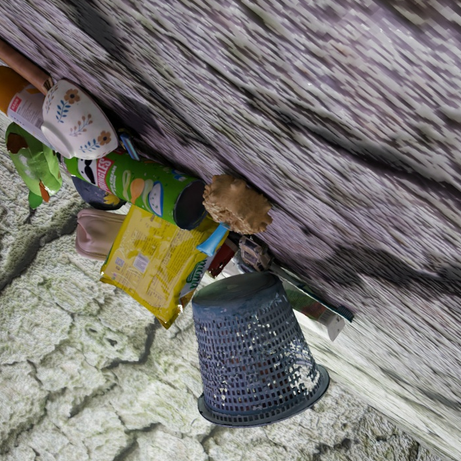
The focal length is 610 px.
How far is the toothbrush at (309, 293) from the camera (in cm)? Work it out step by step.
Edge pixels: (270, 265), (353, 319)
Physical size across the line of sight ≈ 15.9 cm
Size in pixels = √((353 − 270)² + (319 − 265)²) = 99 px
Distance = focal length × physical size ÷ size in pixels = 610 × 15.9 ÷ 99 = 98.0 cm
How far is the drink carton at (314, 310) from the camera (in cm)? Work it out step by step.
Edge pixels: (283, 284), (345, 324)
Physical size across the line of sight ≈ 12.8 cm
Size in pixels = √((345 − 283)² + (324 − 284)²) = 74 px
Distance = focal length × physical size ÷ size in pixels = 610 × 12.8 ÷ 74 = 105.5 cm
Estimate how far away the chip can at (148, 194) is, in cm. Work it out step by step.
Edge pixels: (62, 159), (208, 228)
Physical size across the line of sight ≈ 22.4 cm
Size in pixels = √((208 − 62)² + (228 − 159)²) = 161 px
Distance = focal length × physical size ÷ size in pixels = 610 × 22.4 ÷ 161 = 84.9 cm
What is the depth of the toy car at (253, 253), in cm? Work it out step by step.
Edge pixels: (250, 235), (250, 271)
Physical size across the line of sight ≈ 5.5 cm
Size in pixels = 271 − 235 = 36 px
Distance = focal length × physical size ÷ size in pixels = 610 × 5.5 ÷ 36 = 93.2 cm
